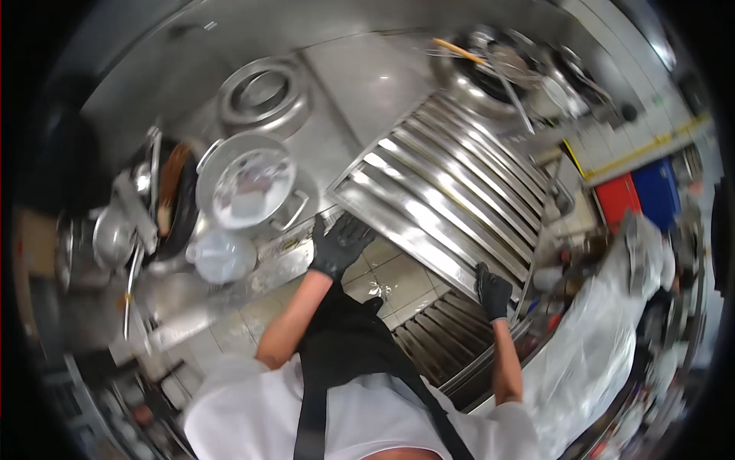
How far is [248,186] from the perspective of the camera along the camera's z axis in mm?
559

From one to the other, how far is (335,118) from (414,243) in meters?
0.545

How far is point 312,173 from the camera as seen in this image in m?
0.757

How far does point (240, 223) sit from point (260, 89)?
544mm

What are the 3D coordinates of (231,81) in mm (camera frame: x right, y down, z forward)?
(-534, -589, 624)

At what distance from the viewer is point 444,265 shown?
56.6 cm

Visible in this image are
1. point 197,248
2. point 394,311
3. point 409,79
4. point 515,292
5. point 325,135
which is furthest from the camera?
point 394,311

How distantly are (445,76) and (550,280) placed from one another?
4.627ft

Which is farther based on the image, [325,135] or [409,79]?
[409,79]

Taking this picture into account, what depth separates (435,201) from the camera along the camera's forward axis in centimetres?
61.7

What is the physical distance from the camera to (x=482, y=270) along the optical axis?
55.8 centimetres

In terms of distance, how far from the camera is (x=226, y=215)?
55.1cm

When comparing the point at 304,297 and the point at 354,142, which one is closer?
the point at 304,297

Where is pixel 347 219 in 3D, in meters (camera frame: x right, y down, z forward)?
(-0.062, -0.043, 0.580)

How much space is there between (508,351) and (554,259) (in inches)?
65.27

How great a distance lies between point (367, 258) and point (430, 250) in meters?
0.936

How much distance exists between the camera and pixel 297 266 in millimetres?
668

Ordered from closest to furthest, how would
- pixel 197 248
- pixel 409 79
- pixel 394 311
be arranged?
pixel 197 248 → pixel 409 79 → pixel 394 311

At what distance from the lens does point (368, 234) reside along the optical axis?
22.94 inches

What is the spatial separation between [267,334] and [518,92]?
1.328 metres

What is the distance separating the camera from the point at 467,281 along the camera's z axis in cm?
57.0

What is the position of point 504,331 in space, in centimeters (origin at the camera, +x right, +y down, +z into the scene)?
(31.7, 22.6, 46.8)

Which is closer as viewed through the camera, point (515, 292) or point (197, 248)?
point (197, 248)
